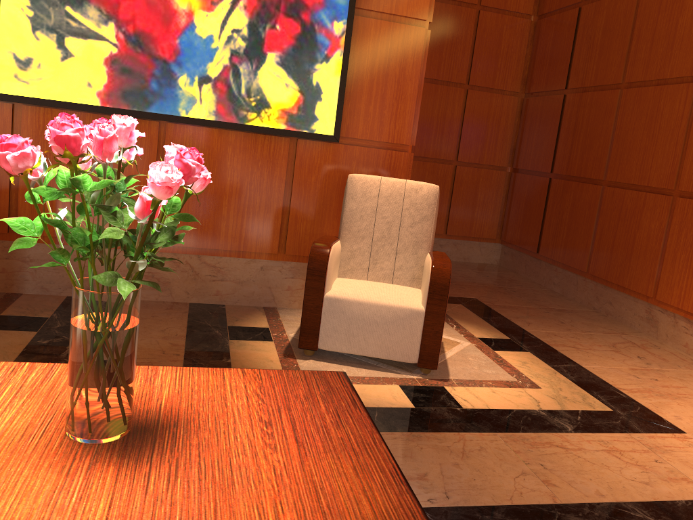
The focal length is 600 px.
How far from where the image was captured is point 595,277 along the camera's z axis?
200 inches

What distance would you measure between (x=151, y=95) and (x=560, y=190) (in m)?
3.83

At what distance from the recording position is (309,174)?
12.7 feet

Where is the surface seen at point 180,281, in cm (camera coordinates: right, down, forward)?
(-106, 29, 383)

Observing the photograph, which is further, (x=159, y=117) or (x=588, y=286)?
(x=588, y=286)

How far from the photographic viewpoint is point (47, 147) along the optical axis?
3.49 metres

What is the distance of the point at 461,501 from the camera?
6.60ft

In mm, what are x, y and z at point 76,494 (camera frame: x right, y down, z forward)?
(-425, 408, 946)

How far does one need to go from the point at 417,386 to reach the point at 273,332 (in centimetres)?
97

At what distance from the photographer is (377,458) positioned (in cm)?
117

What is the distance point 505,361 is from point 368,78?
1937 mm

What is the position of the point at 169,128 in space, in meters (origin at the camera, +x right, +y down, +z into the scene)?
(-1.07, -0.65, 3.62)

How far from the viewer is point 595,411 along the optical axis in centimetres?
292

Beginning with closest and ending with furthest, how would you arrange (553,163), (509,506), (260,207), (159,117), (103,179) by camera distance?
(103,179), (509,506), (159,117), (260,207), (553,163)

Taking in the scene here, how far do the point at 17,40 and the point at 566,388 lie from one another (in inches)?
139

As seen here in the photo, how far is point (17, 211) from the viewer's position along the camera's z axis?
353 centimetres

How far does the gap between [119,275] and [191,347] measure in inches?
86.7

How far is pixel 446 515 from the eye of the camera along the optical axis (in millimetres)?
1922

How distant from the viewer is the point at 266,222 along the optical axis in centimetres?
385

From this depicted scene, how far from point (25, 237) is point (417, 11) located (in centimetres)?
333

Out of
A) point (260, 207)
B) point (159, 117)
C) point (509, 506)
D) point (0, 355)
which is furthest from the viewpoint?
point (260, 207)

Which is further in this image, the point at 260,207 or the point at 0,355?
the point at 260,207

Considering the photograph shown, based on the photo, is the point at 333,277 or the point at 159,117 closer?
the point at 333,277
